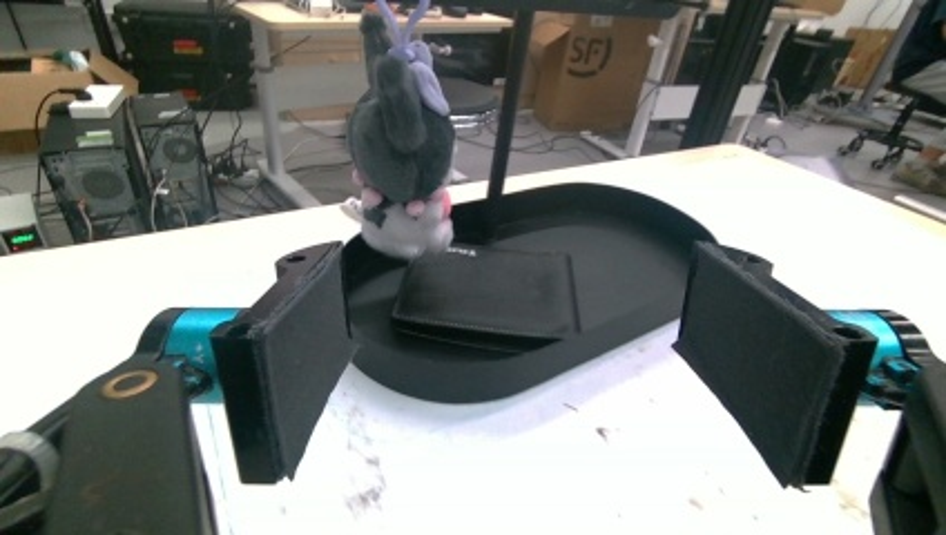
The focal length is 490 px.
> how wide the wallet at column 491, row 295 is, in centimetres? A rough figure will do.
Maybe 11 centimetres.
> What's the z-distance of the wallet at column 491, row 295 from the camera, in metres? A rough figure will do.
I'd estimate 0.30 metres.
